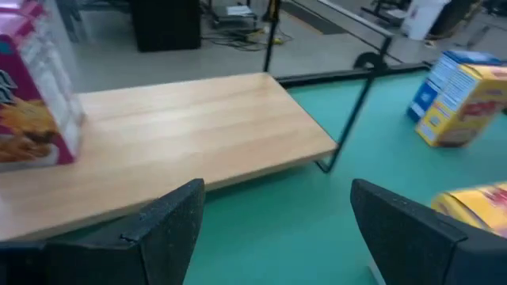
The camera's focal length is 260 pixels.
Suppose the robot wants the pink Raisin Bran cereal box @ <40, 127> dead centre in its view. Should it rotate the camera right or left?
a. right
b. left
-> b. left
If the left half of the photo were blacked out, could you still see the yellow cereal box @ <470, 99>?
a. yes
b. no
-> a. yes
